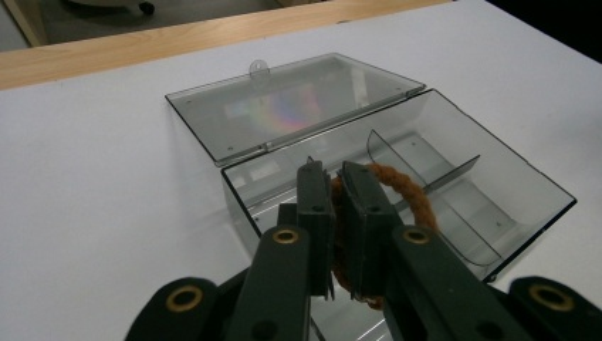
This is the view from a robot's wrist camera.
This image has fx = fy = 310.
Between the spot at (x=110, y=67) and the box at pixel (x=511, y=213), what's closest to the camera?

the box at pixel (x=511, y=213)

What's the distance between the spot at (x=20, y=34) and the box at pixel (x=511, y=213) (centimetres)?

148.8 cm

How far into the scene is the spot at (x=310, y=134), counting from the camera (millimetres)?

198 mm

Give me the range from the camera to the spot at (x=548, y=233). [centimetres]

22.3 cm

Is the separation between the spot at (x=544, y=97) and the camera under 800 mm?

yes

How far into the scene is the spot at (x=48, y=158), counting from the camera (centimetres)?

21.1 cm

